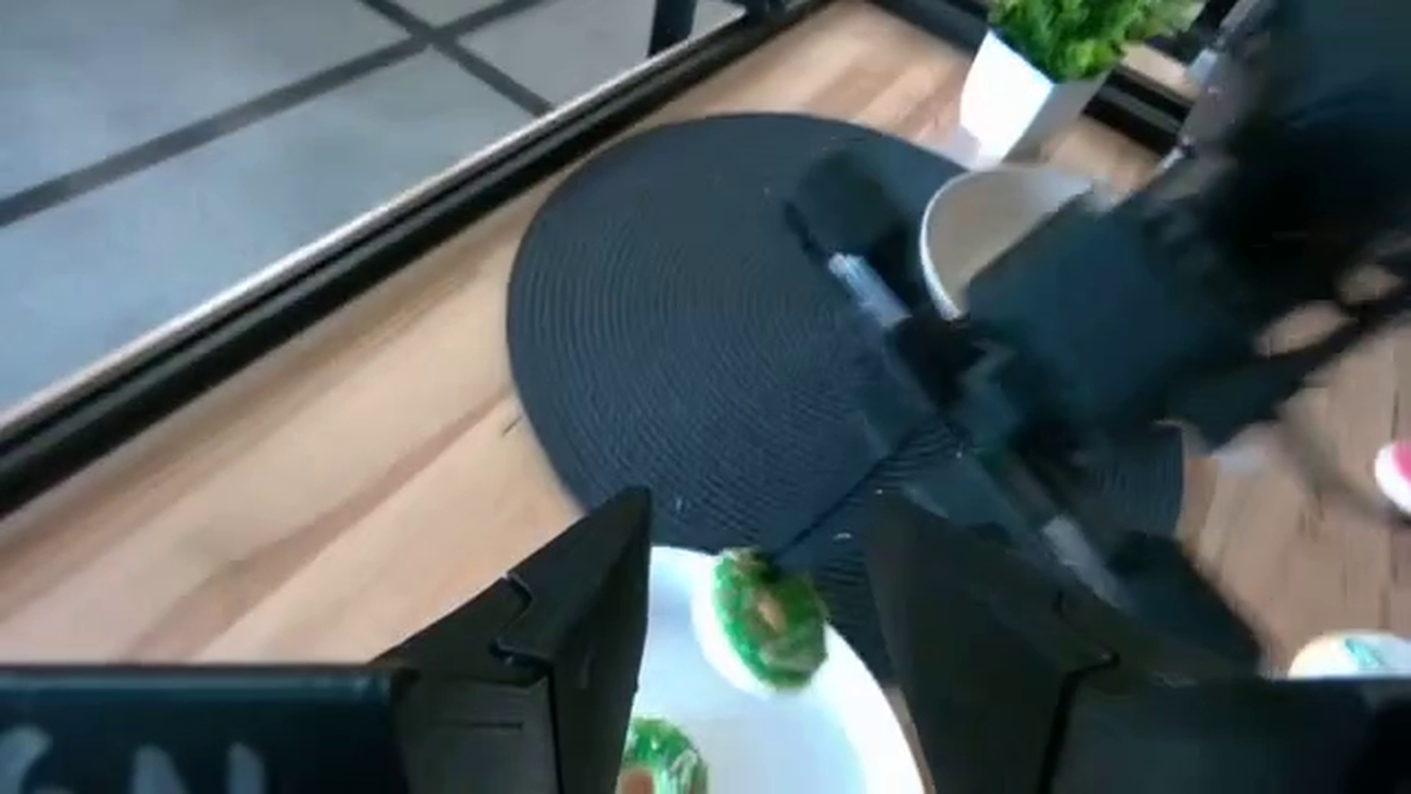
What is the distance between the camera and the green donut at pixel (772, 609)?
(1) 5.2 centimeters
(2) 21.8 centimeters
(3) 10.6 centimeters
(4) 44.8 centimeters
2
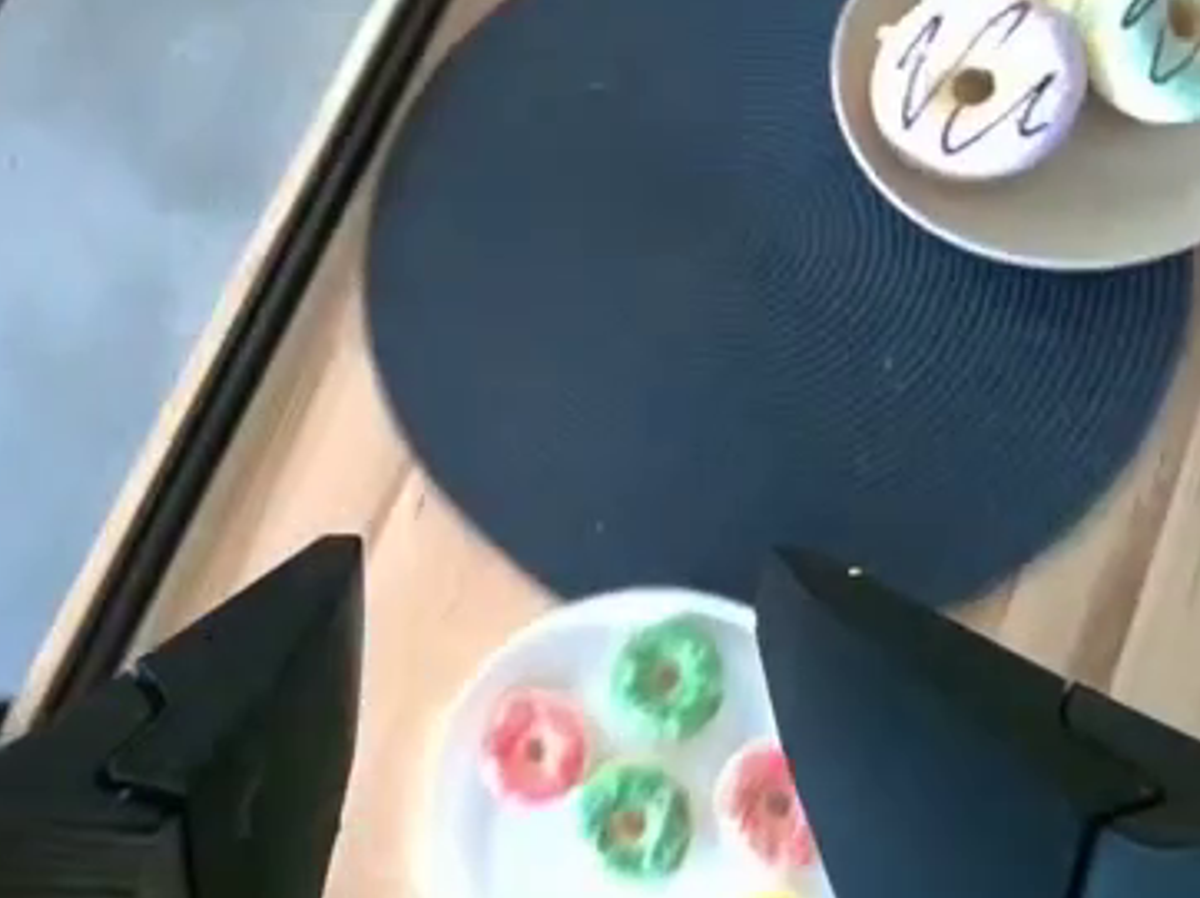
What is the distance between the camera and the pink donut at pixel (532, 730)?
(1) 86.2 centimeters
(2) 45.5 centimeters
2
